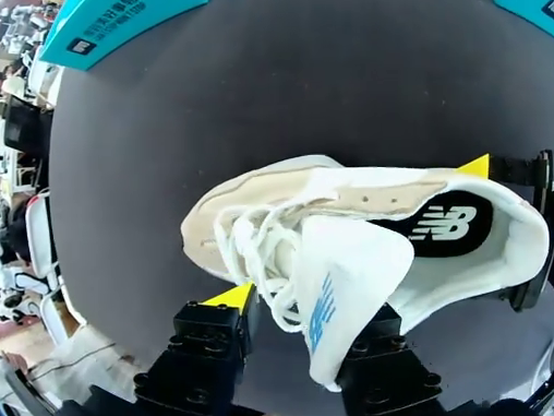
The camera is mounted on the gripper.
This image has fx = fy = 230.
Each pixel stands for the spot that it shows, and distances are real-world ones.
From point (104,260), how far is point (410,116)? Reply in plain English.
Answer:
The segment joining point (104,260) and point (410,116) has a length of 51.2 centimeters.
Are the camera and point (314,176) more than 7 centimeters apart?
Answer:
Yes.
Any idea how far point (444,285) is from point (248,24)? Reply in plain English.
Answer:
The segment joining point (444,285) and point (248,24) has a length of 32.1 centimeters.
I need to know if point (392,14) is closer than 30 centimeters to the camera.
Answer:
Yes.
Next, the distance between point (314,176) and point (217,277). Reply in plain English.
Answer:
distance from point (314,176) to point (217,277) is roughly 17.4 centimeters
Looking from the camera, how much further away is point (104,260) than point (248,24)? Reply in plain English.
Answer:
In this image, point (104,260) is behind point (248,24) by roughly 13.2 centimeters.
Is point (410,116) more remote from the camera than point (217,277)?
Answer:
No.
